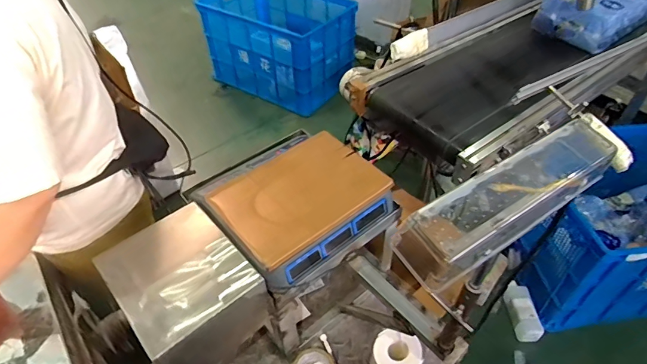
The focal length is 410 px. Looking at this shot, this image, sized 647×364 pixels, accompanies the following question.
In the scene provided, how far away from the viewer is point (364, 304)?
3.254 feet

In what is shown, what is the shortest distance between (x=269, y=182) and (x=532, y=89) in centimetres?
60.4

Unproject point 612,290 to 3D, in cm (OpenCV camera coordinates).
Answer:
(110.8, 41.4, 152.8)

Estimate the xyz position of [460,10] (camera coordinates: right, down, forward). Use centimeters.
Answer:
(52.0, -65.0, 152.8)

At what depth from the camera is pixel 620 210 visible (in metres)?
1.744

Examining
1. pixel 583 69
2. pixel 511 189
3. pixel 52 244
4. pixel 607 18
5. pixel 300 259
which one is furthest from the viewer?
pixel 607 18

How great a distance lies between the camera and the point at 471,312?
1.602 metres

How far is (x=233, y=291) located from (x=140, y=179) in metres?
0.388

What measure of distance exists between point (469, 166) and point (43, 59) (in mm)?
748

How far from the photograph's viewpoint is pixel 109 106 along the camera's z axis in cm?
84.3

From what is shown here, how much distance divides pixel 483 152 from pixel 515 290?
0.943 meters

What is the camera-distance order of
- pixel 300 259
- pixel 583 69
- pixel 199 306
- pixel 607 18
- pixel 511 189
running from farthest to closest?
1. pixel 607 18
2. pixel 583 69
3. pixel 300 259
4. pixel 199 306
5. pixel 511 189

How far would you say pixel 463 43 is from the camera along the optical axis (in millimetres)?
1274

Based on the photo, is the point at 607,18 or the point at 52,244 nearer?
the point at 52,244

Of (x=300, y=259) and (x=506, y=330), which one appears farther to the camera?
(x=506, y=330)

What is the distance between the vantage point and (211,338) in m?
0.987

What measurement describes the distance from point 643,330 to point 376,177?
59.28 inches

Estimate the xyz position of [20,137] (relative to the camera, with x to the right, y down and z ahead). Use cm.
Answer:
(-41.2, -6.1, 57.9)

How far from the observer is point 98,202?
81.2 centimetres

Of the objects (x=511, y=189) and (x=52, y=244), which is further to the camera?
(x=52, y=244)

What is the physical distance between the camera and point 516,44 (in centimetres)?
123.3

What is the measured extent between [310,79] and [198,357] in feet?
5.706

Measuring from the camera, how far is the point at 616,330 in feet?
5.328
